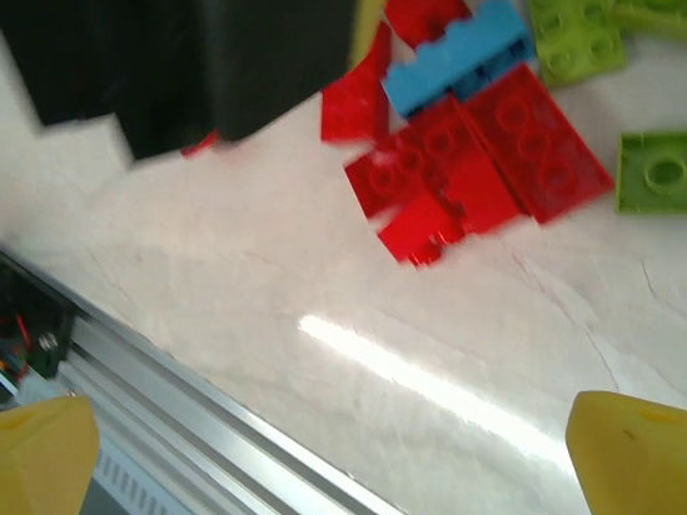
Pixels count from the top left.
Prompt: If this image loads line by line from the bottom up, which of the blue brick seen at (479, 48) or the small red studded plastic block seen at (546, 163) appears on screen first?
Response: the small red studded plastic block

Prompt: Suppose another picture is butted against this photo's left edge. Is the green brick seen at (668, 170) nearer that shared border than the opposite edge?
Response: no

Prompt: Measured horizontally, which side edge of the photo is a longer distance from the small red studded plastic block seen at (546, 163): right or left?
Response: left

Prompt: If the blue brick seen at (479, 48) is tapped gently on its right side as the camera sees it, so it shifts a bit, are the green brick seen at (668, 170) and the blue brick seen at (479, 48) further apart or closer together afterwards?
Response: further apart

